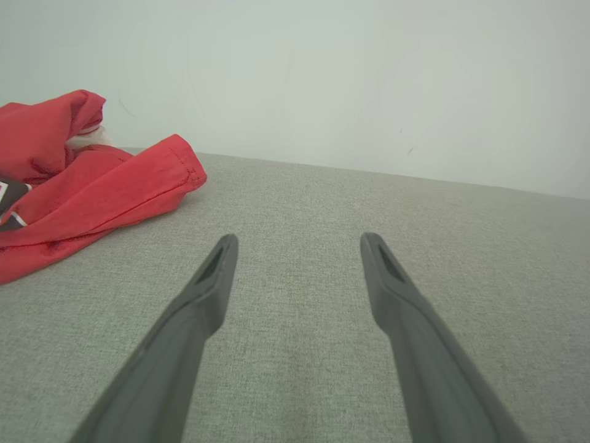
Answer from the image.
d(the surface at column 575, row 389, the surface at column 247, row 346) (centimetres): 22.8
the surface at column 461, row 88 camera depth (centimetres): 58.9
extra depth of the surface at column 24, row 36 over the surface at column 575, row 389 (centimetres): 37.0
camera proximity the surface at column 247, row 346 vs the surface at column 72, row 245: surface at column 247, row 346
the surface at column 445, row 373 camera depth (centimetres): 6.0
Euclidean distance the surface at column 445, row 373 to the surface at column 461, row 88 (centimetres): 67.3
